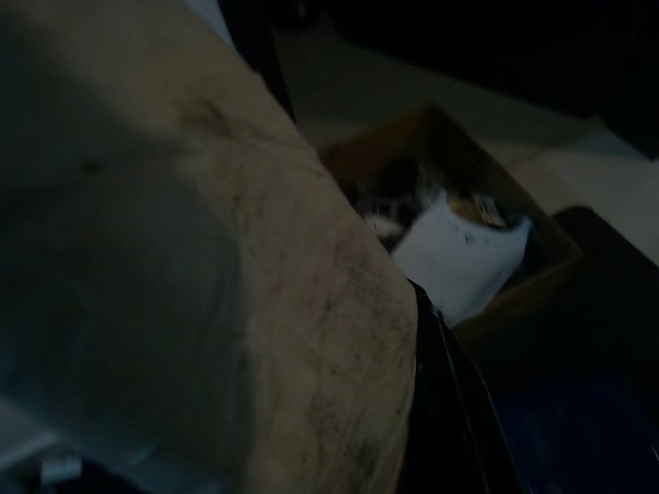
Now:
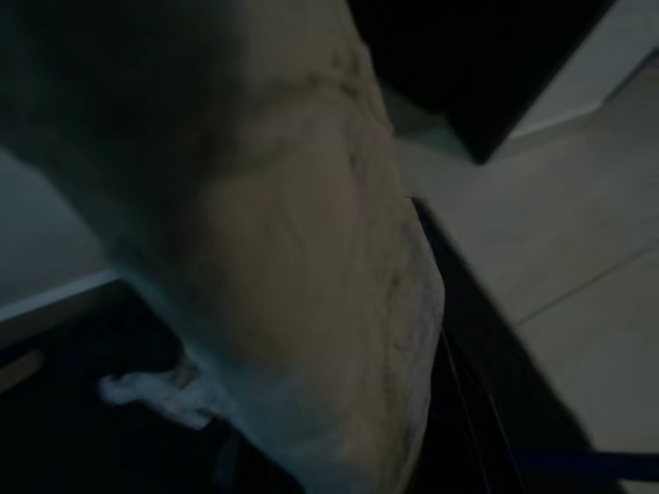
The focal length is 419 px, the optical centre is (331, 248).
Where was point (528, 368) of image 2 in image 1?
out of view
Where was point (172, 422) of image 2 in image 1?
hidden
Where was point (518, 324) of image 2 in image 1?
out of view
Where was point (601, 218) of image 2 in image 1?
out of view
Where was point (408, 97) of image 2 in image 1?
[555, 108]
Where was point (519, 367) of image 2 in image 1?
out of view
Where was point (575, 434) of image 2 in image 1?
out of view
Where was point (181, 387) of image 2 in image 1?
hidden
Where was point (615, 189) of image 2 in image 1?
out of view
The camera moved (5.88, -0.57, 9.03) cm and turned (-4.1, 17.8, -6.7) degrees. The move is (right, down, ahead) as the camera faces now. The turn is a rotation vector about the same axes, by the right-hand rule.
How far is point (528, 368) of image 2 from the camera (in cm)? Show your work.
Same point in image 1: out of view, so can't triangulate
Estimated depth ≈ 61.0 cm
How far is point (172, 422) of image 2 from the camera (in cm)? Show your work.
Same point in image 1: hidden, so can't triangulate
Estimated depth ≈ 47.0 cm
